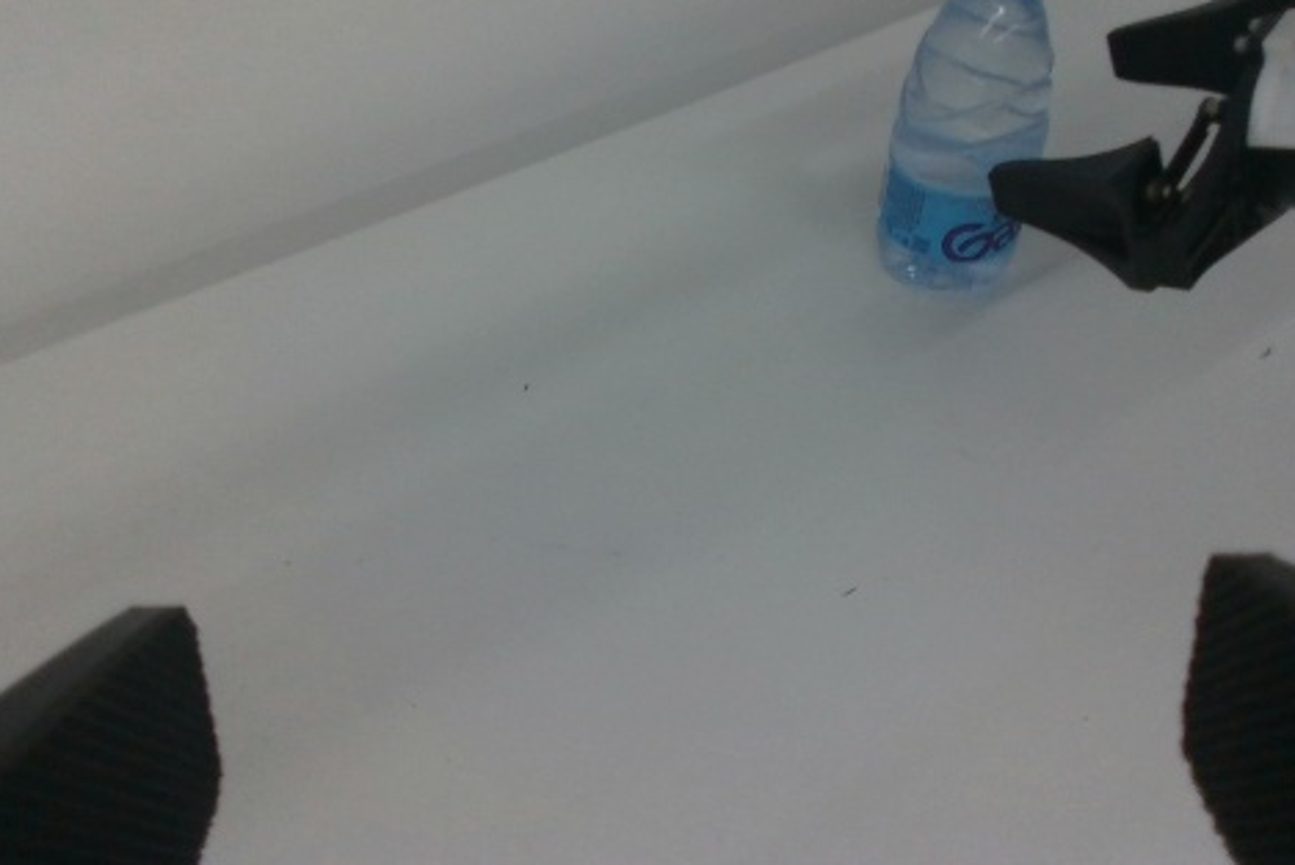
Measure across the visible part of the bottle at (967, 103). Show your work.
True span ≈ 6.3 cm
Opposite edges: (903, 88), (1048, 122)
Apparent span = √((1048 − 903)² + (122 − 88)²) = 149 px
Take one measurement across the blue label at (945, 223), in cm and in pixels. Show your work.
True span ≈ 5.9 cm
Opposite edges: (884, 202), (1009, 245)
Apparent span = √((1009 − 884)² + (245 − 202)²) = 132 px
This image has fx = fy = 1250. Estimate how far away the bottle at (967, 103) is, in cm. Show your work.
Depth = focal length × true span ÷ apparent span = 1250 × 6.3 ÷ 149 = 52.9 cm
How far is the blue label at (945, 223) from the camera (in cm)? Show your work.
Depth = focal length × true span ÷ apparent span = 1250 × 5.9 ÷ 132 = 55.9 cm
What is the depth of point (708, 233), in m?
0.619
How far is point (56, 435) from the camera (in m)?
0.537
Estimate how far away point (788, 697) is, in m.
0.448
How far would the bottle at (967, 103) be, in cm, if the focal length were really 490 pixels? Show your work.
Depth = focal length × true span ÷ apparent span = 490 × 6.3 ÷ 149 = 20.7 cm
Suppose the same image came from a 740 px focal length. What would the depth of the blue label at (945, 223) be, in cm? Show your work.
Depth = focal length × true span ÷ apparent span = 740 × 5.9 ÷ 132 = 33.1 cm
